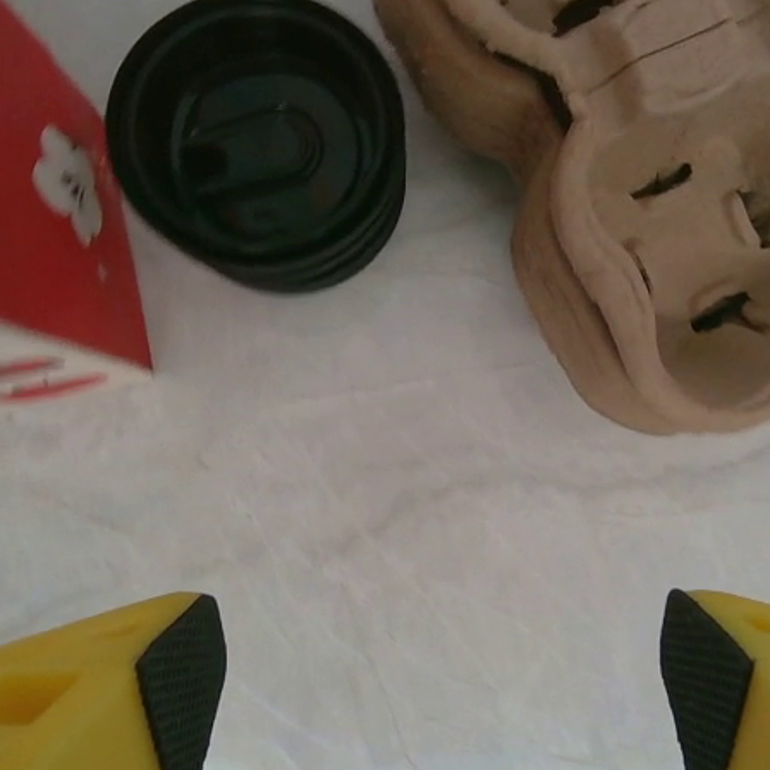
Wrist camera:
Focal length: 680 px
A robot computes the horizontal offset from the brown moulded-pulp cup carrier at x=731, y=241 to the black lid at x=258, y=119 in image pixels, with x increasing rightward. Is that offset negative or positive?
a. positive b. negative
b.
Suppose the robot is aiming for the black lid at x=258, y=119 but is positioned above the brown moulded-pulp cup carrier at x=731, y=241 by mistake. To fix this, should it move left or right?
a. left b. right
a.
